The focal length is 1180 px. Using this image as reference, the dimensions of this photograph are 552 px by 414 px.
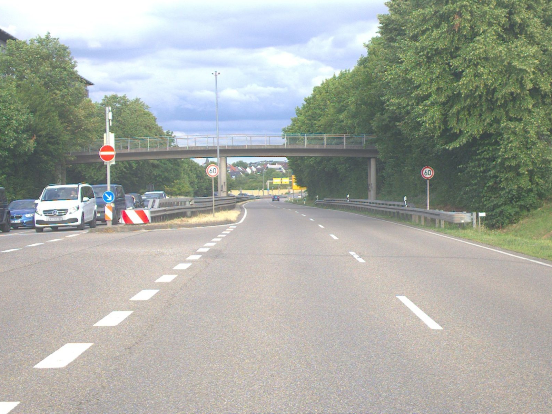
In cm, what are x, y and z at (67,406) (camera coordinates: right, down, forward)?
(-147, 139, 833)

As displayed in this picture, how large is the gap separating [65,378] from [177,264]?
14.1m

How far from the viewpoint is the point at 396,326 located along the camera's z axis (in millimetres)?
13151

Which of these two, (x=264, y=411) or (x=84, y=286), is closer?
(x=264, y=411)

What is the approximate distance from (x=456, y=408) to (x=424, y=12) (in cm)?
4034

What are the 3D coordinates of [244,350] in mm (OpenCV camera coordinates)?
(-298, 1341, 11107)

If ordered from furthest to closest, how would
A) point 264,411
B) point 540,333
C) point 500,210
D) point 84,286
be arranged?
point 500,210, point 84,286, point 540,333, point 264,411

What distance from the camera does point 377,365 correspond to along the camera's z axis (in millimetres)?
10186

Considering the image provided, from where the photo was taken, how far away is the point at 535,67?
44.5 m

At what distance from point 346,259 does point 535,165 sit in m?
22.3

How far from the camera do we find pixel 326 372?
9850 millimetres

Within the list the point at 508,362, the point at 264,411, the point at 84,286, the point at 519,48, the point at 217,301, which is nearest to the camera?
the point at 264,411

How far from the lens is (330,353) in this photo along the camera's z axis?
11022 mm

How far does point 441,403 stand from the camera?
27.9 ft

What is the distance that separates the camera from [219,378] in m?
9.52

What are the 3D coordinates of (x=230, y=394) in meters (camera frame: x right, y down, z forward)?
(-0.34, 1.38, 8.77)

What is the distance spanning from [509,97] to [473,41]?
2.83 metres

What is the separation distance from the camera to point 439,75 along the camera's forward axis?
155 feet

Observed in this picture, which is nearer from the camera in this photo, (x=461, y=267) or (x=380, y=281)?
(x=380, y=281)

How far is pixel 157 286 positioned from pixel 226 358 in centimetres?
797

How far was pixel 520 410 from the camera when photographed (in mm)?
8178

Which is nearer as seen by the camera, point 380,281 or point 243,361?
point 243,361

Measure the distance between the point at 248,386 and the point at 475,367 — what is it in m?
2.16
